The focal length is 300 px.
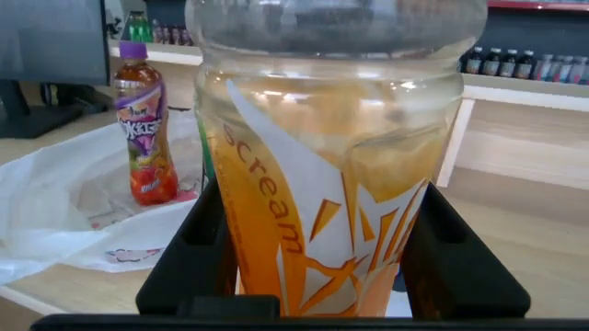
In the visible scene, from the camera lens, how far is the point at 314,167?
6.3 centimetres

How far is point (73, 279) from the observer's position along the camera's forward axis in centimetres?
31.4

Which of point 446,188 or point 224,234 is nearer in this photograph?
point 224,234

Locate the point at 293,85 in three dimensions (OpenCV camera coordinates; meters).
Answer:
(-0.001, -0.016, 0.061)

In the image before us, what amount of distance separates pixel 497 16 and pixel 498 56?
22.6 cm

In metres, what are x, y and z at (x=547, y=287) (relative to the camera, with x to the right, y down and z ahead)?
(0.280, 0.136, 0.337)

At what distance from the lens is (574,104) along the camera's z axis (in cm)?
42.7

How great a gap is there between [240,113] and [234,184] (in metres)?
0.018

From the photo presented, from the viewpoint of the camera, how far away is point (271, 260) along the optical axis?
77mm

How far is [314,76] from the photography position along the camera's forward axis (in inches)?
2.41

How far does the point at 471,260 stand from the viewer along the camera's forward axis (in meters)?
0.073

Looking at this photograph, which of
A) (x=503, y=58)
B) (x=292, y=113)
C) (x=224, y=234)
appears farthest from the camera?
(x=503, y=58)

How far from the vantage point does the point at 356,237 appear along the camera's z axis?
72mm

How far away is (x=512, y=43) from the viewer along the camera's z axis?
168.2 centimetres

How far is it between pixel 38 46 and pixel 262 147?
2.578 feet

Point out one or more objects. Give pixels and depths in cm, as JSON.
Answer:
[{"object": "orange bottle", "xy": [332, 184], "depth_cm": 6.5}]

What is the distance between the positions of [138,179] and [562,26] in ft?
6.946

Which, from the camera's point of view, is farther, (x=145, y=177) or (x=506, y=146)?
(x=506, y=146)
